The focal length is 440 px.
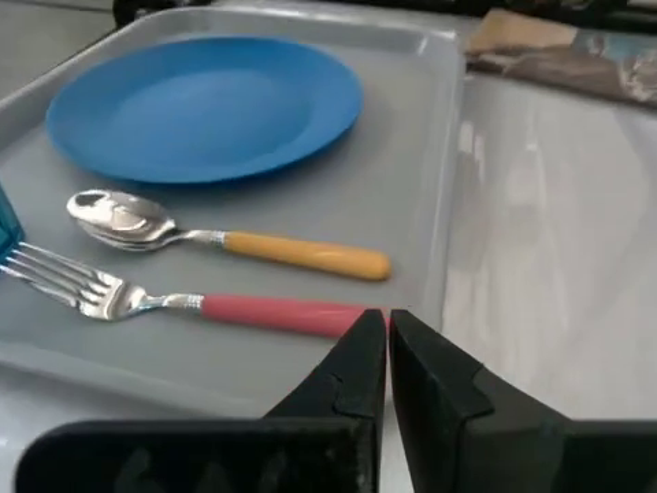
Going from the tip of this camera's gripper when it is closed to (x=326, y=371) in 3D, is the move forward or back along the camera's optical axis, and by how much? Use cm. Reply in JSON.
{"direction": "back", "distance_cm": 3.7}

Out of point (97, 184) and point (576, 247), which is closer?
point (576, 247)

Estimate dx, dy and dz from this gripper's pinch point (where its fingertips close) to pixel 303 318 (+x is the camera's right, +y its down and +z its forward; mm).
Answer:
(-27, 17, 117)

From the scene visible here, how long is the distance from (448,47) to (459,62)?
0.036m

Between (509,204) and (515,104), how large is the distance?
0.146 metres

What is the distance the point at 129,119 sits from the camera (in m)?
0.370

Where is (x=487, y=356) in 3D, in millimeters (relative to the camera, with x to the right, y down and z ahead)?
(79, 55, 216)

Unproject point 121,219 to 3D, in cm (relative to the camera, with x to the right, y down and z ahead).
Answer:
(-12.4, -1.6, 26.9)

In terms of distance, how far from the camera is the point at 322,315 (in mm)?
227

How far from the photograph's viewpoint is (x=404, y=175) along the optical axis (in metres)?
0.319

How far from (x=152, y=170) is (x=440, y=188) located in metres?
0.194

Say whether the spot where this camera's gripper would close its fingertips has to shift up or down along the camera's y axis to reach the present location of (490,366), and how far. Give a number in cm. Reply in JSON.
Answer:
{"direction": "down", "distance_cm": 3.9}

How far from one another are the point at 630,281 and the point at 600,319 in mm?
39

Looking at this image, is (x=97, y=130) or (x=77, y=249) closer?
(x=77, y=249)

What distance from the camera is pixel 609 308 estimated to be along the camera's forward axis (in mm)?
235

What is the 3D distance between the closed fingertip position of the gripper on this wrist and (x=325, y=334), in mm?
118

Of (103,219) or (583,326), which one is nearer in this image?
(583,326)

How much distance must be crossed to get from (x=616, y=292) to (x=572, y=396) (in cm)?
7.8

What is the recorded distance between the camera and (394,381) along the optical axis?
91mm

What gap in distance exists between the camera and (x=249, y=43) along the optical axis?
1.451ft

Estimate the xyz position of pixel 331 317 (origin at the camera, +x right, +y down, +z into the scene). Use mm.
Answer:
(2, 36, 226)

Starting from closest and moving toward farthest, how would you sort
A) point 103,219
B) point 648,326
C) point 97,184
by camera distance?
point 648,326, point 103,219, point 97,184

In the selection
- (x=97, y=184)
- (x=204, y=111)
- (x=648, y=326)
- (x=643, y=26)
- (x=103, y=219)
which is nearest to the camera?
(x=648, y=326)

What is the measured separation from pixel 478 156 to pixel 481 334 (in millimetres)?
164

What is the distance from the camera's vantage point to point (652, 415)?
0.635 feet

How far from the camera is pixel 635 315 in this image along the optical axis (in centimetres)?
23.1

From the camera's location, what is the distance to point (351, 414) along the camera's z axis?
0.059m
